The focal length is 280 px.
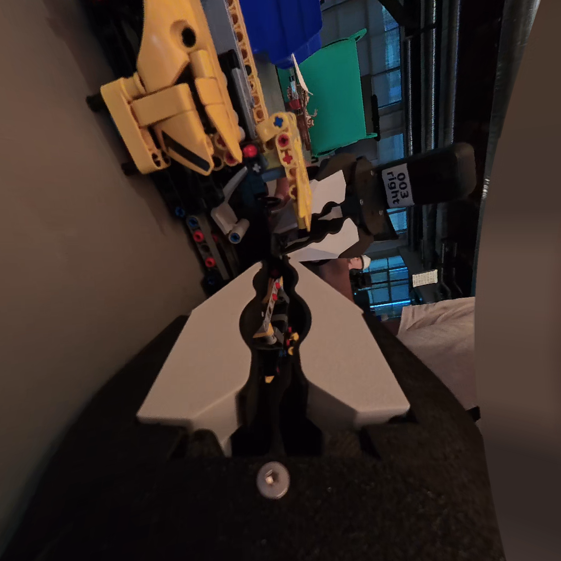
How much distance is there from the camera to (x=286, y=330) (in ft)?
0.699

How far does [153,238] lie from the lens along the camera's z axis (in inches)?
5.05

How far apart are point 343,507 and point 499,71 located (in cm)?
427.0

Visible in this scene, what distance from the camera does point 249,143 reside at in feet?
0.455

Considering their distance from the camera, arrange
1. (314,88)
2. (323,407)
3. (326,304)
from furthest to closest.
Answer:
1. (314,88)
2. (326,304)
3. (323,407)

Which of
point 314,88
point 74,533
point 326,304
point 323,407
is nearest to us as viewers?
point 74,533

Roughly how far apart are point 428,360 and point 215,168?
35.2cm

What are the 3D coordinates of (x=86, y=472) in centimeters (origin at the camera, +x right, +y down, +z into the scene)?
(-3.8, 3.8, 5.3)

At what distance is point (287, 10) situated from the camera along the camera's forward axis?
36.0 cm

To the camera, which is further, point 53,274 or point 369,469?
point 53,274

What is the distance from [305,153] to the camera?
1131mm

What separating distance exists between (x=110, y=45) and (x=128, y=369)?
131 mm

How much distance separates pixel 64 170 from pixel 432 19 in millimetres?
6794

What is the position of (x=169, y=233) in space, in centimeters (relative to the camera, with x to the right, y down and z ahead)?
(-5.7, -2.4, 14.1)

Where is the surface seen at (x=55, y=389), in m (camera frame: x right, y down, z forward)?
(-0.063, 0.031, 0.077)

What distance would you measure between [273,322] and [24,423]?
0.152 metres

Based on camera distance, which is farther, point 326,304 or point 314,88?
point 314,88

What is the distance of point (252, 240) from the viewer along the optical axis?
184 mm

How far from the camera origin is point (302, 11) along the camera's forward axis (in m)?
0.357

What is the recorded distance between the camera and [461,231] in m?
4.933

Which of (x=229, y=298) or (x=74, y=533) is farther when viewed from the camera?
(x=229, y=298)

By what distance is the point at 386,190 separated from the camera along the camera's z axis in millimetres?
285

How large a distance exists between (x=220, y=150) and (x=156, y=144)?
0.027 m
